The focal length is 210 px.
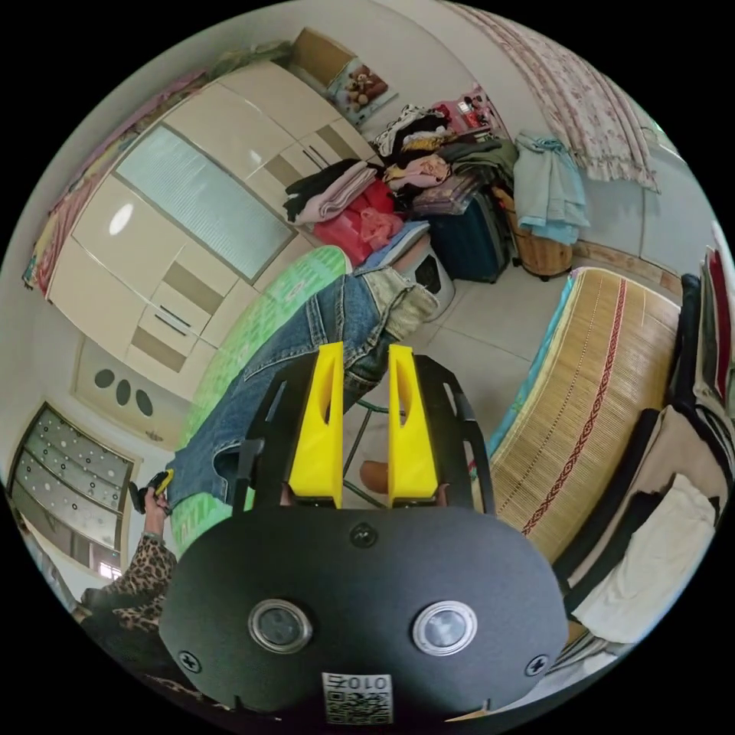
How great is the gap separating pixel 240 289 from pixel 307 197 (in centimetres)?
78.1

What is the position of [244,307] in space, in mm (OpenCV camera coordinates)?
(-916, -495, 1378)

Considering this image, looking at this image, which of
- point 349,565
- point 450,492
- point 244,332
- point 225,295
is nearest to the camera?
point 349,565

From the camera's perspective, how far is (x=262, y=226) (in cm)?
117.6

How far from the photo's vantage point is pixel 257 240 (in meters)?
1.212

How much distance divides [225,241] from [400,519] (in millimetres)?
1727

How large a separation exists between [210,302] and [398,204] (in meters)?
1.467

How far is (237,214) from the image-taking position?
3.441 ft

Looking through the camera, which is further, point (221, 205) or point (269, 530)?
point (221, 205)

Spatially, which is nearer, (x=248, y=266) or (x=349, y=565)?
(x=349, y=565)

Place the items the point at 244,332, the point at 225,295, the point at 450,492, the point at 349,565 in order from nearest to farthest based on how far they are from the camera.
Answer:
the point at 349,565 → the point at 450,492 → the point at 244,332 → the point at 225,295

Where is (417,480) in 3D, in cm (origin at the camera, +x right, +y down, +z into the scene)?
(1.6, 3.4, 6.3)

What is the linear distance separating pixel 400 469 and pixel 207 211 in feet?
5.846

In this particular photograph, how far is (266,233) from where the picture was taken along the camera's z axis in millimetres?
1216

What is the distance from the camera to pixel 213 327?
4.313ft

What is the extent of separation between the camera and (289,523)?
46 millimetres

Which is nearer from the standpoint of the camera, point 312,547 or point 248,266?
point 312,547

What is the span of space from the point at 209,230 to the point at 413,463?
1.748m

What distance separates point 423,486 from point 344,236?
1436mm

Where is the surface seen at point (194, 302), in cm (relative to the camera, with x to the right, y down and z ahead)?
(-123.8, -51.4, 116.4)

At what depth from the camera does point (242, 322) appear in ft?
3.348

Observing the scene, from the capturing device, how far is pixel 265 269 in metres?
1.330

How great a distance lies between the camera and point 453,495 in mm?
58
